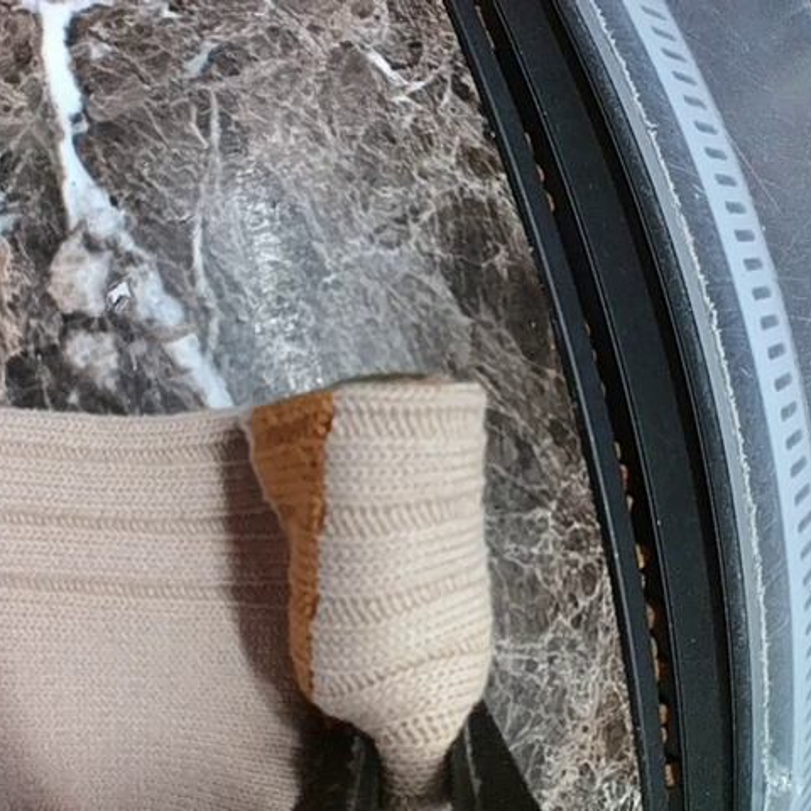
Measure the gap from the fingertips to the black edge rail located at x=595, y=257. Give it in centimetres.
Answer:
12 centimetres.
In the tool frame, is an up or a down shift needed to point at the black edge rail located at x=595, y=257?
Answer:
Up.
